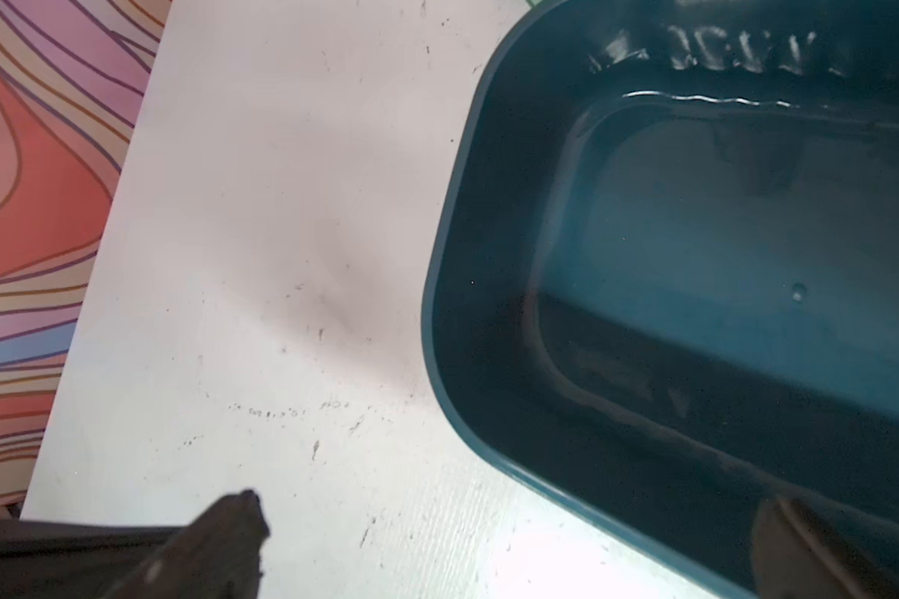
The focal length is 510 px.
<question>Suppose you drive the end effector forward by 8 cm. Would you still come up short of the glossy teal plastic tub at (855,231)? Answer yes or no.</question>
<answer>Yes.</answer>
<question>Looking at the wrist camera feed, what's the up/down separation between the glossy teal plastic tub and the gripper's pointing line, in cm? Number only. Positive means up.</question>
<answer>+0.6</answer>
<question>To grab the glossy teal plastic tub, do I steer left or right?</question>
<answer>right</answer>
